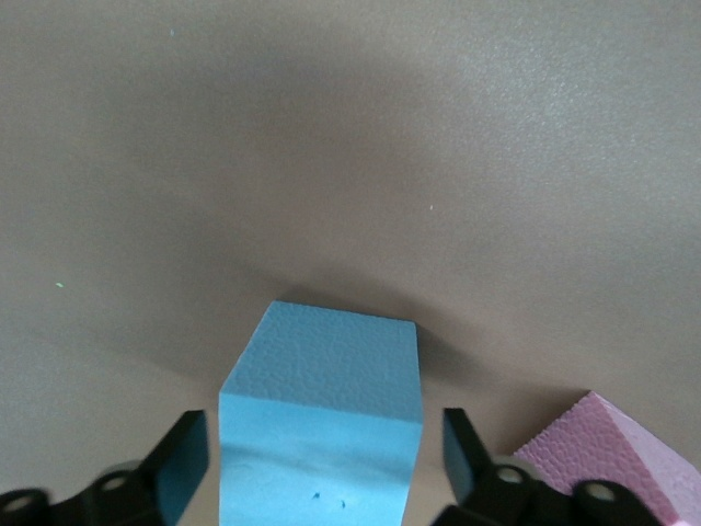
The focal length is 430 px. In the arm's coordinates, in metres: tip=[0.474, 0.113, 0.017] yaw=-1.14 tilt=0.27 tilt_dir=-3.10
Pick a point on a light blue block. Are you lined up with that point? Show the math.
Light blue block: pixel (329, 362)
Where the gripper would land: (325, 419)
Error right in the image ≈ 0.005 m
Error up in the image ≈ 0.037 m
Image right, in the arm's axes = (cos(yaw), sin(yaw)) = (cos(-1.14), sin(-1.14)) = (0.418, -0.909)
Image up, in the arm's axes = (-sin(yaw), cos(yaw)) = (0.909, 0.418)
Move = error right × image right + error up × image up = 0.005 × (0.418, -0.909) + 0.037 × (0.909, 0.418) = (0.036, 0.011) m
New position = tip + move = (0.474, 0.113) + (0.036, 0.011) = (0.510, 0.124) m
Length of the move = √(0.036² + 0.011²) = 0.038 m
Lined up (within 0.02 m)? 0.038 ≥ 0.02, so no
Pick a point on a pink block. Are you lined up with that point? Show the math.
Pink block: pixel (613, 455)
Where the gripper would land: (325, 419)
Error right in the image ≈ 0.103 m
Error up in the image ≈ -0.002 m
Image right, in the arm's axes = (cos(yaw), sin(yaw)) = (cos(-1.14), sin(-1.14)) = (0.418, -0.909)
Image up, in the arm's axes = (-sin(yaw), cos(yaw)) = (0.909, 0.418)
Move = error right × image right + error up × image up = 0.103 × (0.418, -0.909) + (-0.002) × (0.909, 0.418) = (0.041, -0.094) m
New position = tip + move = (0.474, 0.113) + (0.041, -0.094) = (0.515, 0.019) m
Length of the move = √(0.041² + (-0.094)²) = 0.103 m
Lined up (within 0.02 m)? 0.103 ≥ 0.02, so no
